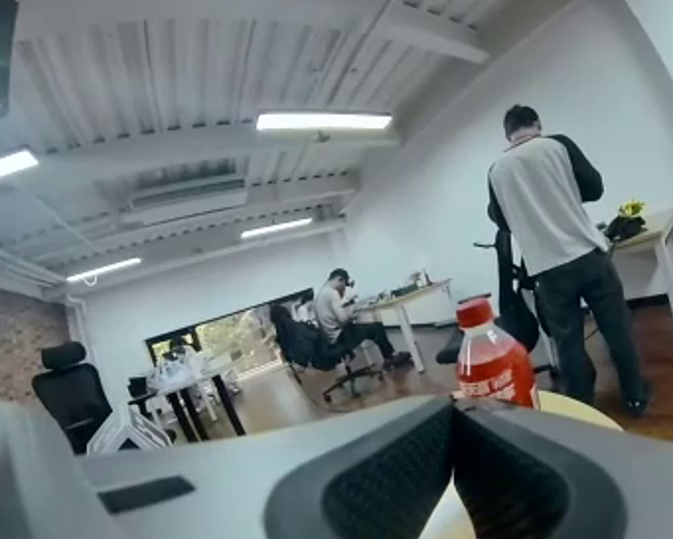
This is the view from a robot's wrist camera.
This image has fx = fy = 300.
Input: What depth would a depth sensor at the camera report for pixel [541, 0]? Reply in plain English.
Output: 1.44 meters.
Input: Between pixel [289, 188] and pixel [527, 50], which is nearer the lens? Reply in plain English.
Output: Looks like pixel [527, 50].
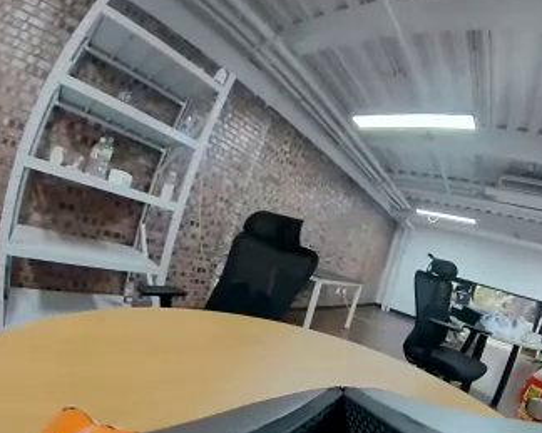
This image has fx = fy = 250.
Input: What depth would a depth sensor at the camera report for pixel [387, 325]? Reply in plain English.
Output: 3.85 meters.
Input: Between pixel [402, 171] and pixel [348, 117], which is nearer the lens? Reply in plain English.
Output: Looks like pixel [348, 117].
